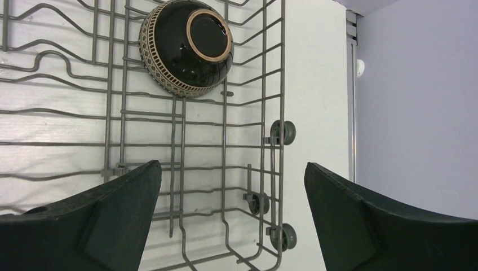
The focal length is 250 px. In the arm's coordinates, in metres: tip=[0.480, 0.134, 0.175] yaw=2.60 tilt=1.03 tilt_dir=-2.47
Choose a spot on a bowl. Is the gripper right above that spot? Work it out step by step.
Bowl: at (186, 44)
Where the gripper would land: (163, 157)
Offset right in the picture ~ 0.003 m
Offset up in the picture ~ 0.111 m
Picture right, in the arm's axes = (cos(yaw), sin(yaw)) = (cos(2.60), sin(2.60)) = (-0.857, 0.516)
Picture up, in the arm's axes = (-sin(yaw), cos(yaw)) = (-0.516, -0.857)
Move = offset right * picture right + offset up * picture up = 0.003 * (-0.857, 0.516) + 0.111 * (-0.516, -0.857) = (-0.060, -0.094) m
Goal = tip + move = (0.480, 0.134) + (-0.060, -0.094) = (0.420, 0.040) m
Distance to move = sqrt((-0.060)**2 + (-0.094)**2) = 0.112 m
Lined up (within 0.02 m)? 0.112 >= 0.02, so no
